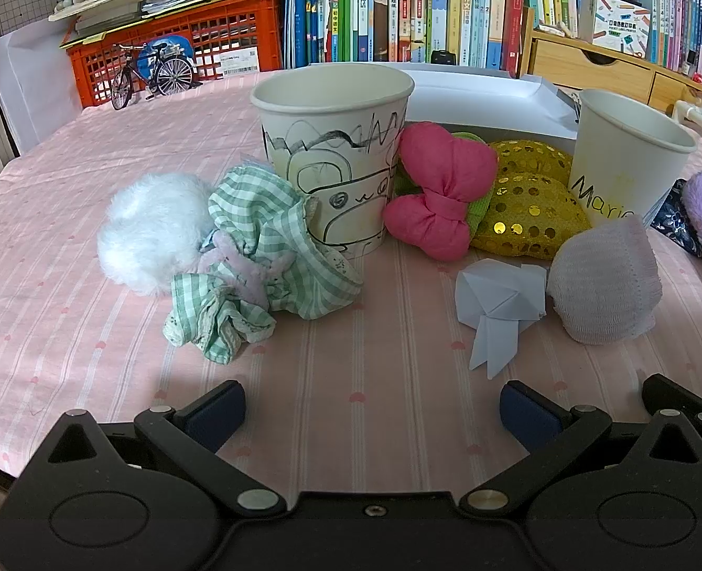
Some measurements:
measured distance the green gingham cloth at pixel (268,254) to the pink striped tablecloth at pixel (378,391) (cm):
7.1
sensor-to-green gingham cloth at pixel (268,254) distance (cm):
15.8
lens-to-white fluffy pompom at pixel (152,234) distance (cm):
17.8
point (458,344) depth (from camera) (cm):
16.6
front-most of the gold sequin pouch at pixel (530,208), point (598,384):
point (598,384)
camera-to-pink striped tablecloth at pixel (378,391) distance (cm):
15.1
the pink fabric bow at pixel (441,192) range from camera (cm):
17.0
